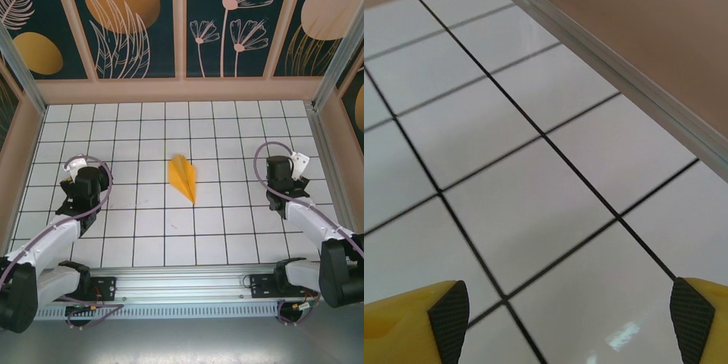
3D dist the spot at pixel (405,174) to the metal rail located at (677,122): 245 mm
3D dist the spot at pixel (547,234) to the spot at pixel (699,223): 116 mm
3D dist the spot at pixel (447,19) to the spot at pixel (446,89): 127 mm
